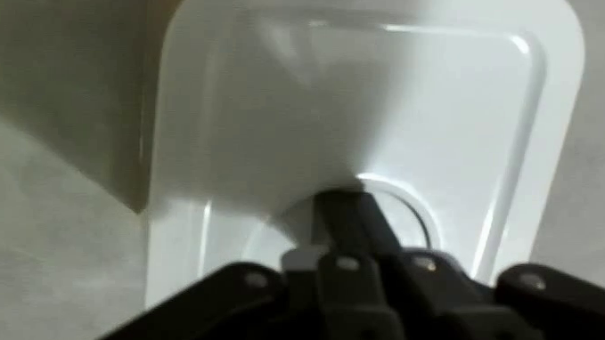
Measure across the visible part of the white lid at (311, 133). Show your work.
Real span ≈ 10.7 cm
Edge pixels: (154, 129), (563, 140)
Span in pixels = sqrt((563 - 154)^2 + (140 - 129)^2) = 409 px
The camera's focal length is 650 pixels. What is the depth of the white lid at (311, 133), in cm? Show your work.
Depth = focal length * real span / span in pixels = 650 * 10.7 / 409 = 17.0 cm
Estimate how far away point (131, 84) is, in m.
0.312
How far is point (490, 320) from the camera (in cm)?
10.1
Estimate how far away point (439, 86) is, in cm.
16.2
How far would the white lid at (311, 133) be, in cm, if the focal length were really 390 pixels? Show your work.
Depth = focal length * real span / span in pixels = 390 * 10.7 / 409 = 10.2 cm
